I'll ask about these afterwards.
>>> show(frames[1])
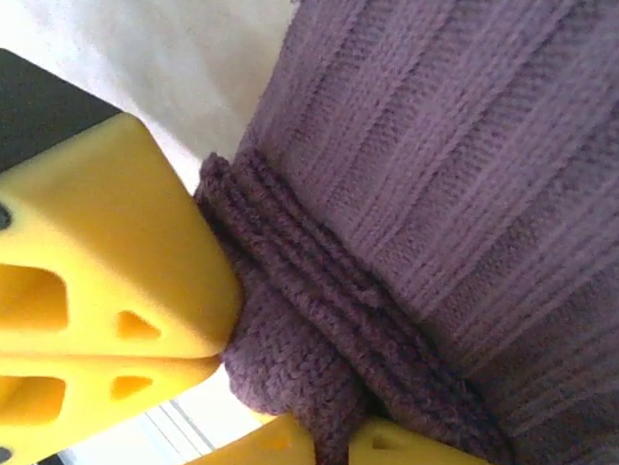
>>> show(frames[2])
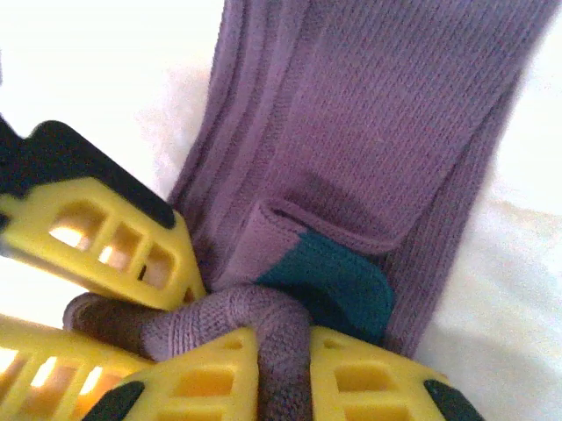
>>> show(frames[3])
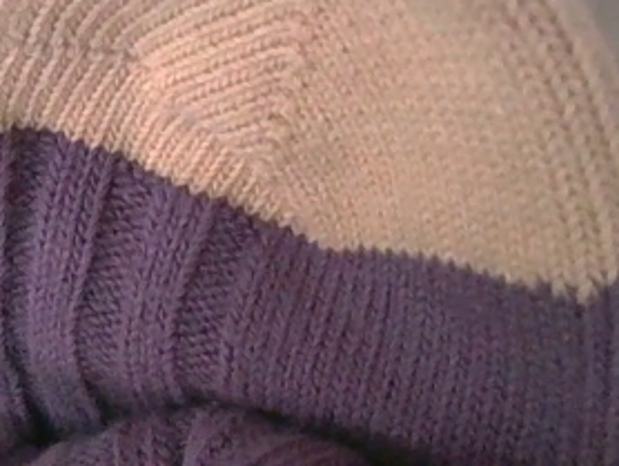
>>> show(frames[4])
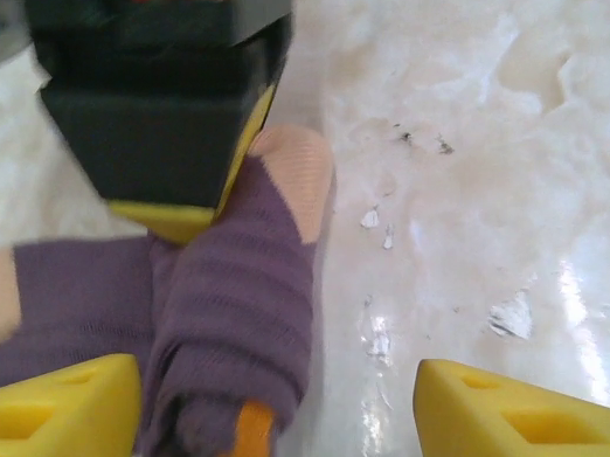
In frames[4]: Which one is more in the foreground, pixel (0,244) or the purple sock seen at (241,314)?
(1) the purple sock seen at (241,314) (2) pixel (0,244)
(1) the purple sock seen at (241,314)
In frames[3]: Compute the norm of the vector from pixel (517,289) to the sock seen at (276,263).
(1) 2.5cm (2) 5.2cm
(1) 2.5cm
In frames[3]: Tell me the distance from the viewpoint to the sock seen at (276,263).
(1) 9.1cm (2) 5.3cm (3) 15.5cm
(1) 9.1cm
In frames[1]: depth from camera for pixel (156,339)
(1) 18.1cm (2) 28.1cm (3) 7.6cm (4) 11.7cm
(3) 7.6cm
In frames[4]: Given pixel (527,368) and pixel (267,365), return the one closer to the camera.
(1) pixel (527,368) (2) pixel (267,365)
(2) pixel (267,365)
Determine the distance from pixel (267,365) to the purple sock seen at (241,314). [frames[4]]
1.3cm
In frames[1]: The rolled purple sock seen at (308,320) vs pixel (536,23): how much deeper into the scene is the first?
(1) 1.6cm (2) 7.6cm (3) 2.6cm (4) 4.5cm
(3) 2.6cm
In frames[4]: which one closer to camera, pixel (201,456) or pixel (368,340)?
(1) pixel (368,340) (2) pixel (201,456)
(2) pixel (201,456)
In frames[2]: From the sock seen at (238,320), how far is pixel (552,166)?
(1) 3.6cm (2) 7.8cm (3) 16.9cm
(2) 7.8cm
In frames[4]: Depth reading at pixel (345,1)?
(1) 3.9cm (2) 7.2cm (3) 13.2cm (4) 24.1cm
(4) 24.1cm
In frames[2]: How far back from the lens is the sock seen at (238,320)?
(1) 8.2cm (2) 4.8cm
(1) 8.2cm
